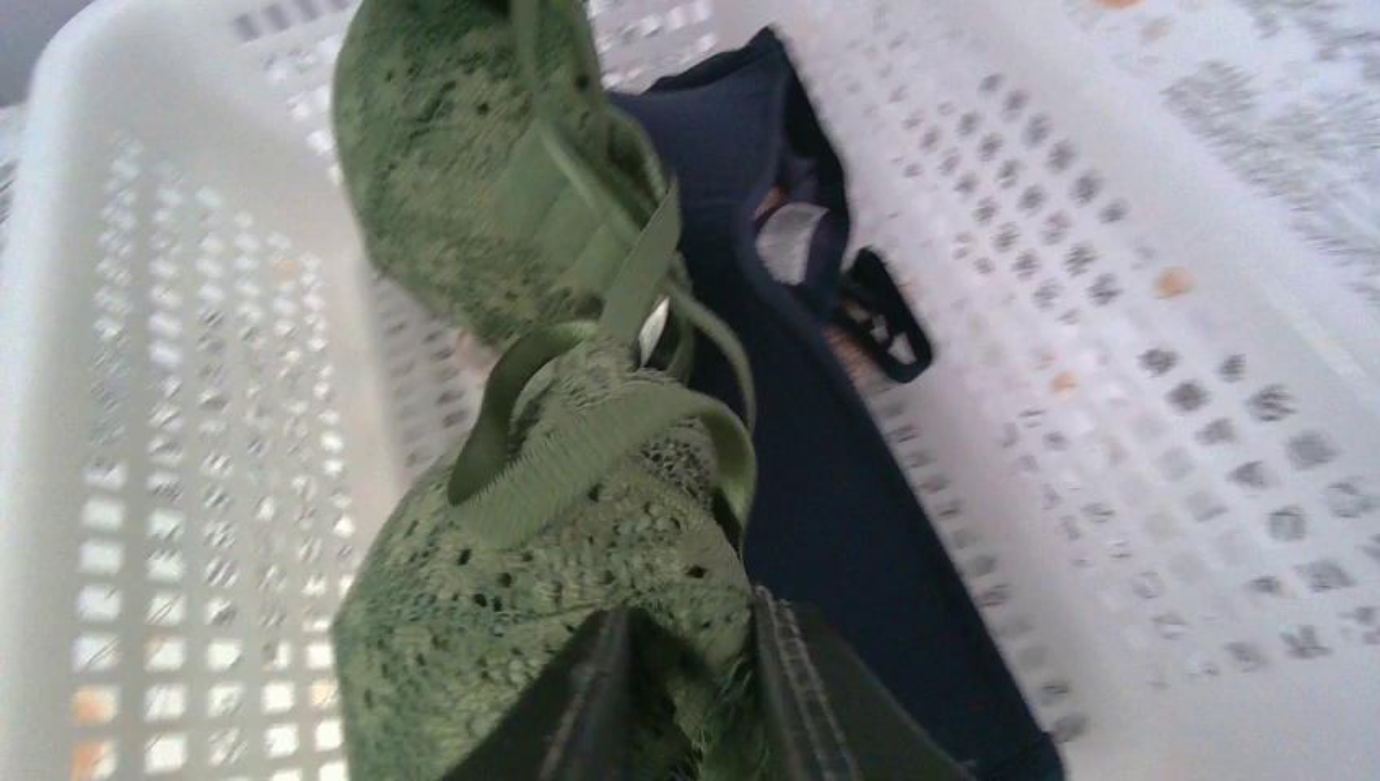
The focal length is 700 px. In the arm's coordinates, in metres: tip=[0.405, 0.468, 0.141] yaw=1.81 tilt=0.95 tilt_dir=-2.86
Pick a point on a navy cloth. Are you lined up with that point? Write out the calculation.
Navy cloth: pixel (845, 554)
Where the gripper would land if lowered vertically: (707, 645)
Gap right in the picture ~ 0.028 m
Gap up in the picture ~ 0.029 m
Picture right, in the arm's axes = (cos(yaw), sin(yaw)) = (cos(1.81), sin(1.81)) = (-0.237, 0.972)
Picture up, in the arm's axes = (-sin(yaw), cos(yaw)) = (-0.972, -0.237)
Move = gap right * picture right + gap up * picture up = 0.028 * (-0.237, 0.972) + 0.029 * (-0.972, -0.237) = (-0.035, 0.020) m
Goal = tip + move = (0.405, 0.468) + (-0.035, 0.020) = (0.370, 0.488) m
Length of the move = sqrt((-0.035)**2 + 0.020**2) = 0.040 m
Lined up (within 0.02 m)? 0.040 >= 0.02, so no
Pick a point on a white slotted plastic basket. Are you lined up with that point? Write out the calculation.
White slotted plastic basket: pixel (1133, 431)
Where the gripper would land if lowered vertically: (707, 645)
Gap right in the picture ~ 0.101 m
Gap up in the picture ~ 0.060 m
Picture right, in the arm's axes = (cos(yaw), sin(yaw)) = (cos(1.81), sin(1.81)) = (-0.237, 0.972)
Picture up, in the arm's axes = (-sin(yaw), cos(yaw)) = (-0.972, -0.237)
Move = gap right * picture right + gap up * picture up = 0.101 * (-0.237, 0.972) + 0.060 * (-0.972, -0.237) = (-0.082, 0.084) m
Goal = tip + move = (0.405, 0.468) + (-0.082, 0.084) = (0.323, 0.552) m
Length of the move = sqrt((-0.082)**2 + 0.084**2) = 0.117 m
Lined up (within 0.02 m)? 0.117 >= 0.02, so no
